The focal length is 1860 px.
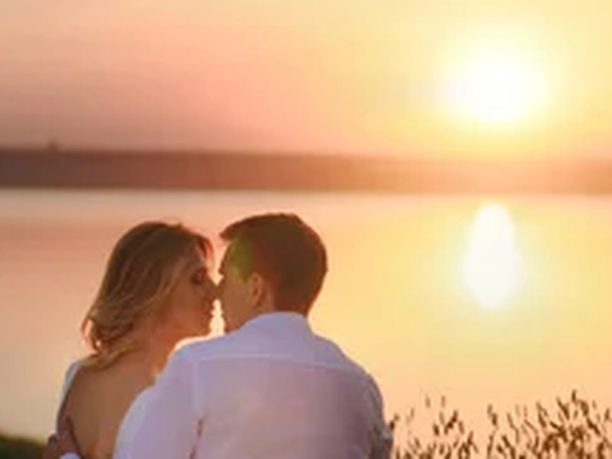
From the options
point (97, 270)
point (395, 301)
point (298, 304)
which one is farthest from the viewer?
point (97, 270)

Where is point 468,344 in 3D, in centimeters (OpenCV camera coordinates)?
(302, 213, 3446)

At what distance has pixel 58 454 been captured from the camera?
21.6ft

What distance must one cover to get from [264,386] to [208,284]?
1.65 ft

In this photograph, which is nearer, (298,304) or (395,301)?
(298,304)

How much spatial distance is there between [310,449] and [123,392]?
0.70m

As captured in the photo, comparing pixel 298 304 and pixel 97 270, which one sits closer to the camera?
pixel 298 304

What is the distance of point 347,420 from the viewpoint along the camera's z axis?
6332 millimetres

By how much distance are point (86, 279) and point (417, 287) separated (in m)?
10.8

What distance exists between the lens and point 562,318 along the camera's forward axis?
41387mm

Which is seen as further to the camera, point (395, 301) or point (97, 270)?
point (97, 270)

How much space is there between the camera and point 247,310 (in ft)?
20.5

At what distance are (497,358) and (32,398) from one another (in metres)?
8.54

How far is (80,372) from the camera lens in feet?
21.4

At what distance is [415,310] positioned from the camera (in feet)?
140

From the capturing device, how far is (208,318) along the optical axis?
659 centimetres

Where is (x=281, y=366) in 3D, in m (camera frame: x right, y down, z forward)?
(-0.08, 0.45, 6.16)

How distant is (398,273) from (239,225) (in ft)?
173

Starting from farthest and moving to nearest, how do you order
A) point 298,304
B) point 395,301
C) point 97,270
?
point 97,270
point 395,301
point 298,304

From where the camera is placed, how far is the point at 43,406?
26330mm

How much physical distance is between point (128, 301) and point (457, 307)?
37.8 meters

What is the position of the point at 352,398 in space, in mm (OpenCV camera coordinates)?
(159, 573, 6317)

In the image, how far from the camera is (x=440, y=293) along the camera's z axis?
1934 inches
